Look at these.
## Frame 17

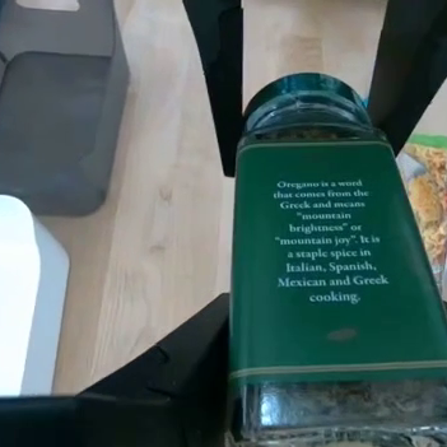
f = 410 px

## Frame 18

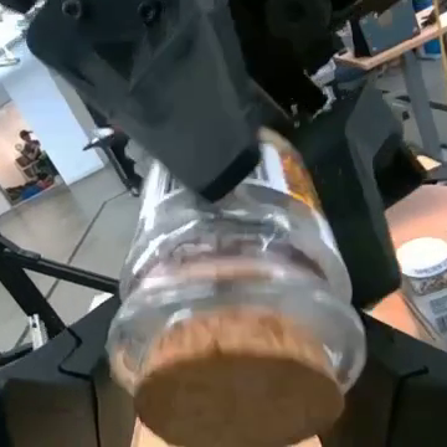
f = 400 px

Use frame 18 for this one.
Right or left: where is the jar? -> Right
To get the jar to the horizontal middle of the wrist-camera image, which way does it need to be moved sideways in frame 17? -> Left
